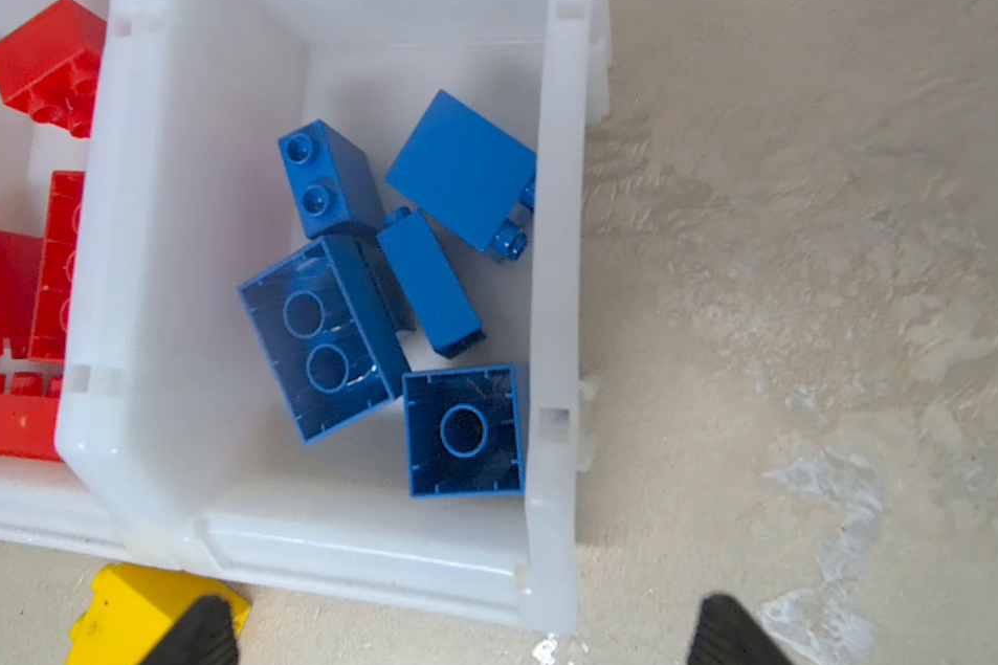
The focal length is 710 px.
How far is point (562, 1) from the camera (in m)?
0.165
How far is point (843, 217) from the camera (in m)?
0.216
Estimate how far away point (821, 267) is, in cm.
21.6
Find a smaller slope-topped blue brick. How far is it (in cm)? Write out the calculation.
Location: (332, 180)
Opposite edges: (314, 122), (347, 232)
Span in the image = sqrt((347 - 314)**2 + (232 - 122)**2) = 115 px
Real span ~ 3.4 cm
Distance = focal length * real span / span in the image = 710 * 3.4 / 115 = 21.0 cm
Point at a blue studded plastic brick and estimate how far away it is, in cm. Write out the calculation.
Location: (318, 315)
Opposite edges: (292, 254), (362, 414)
Span in the image = sqrt((362 - 292)**2 + (414 - 254)**2) = 175 px
Real span ~ 4.8 cm
Distance = focal length * real span / span in the image = 710 * 4.8 / 175 = 19.5 cm
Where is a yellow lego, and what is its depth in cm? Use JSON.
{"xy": [143, 599], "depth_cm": 22.2}
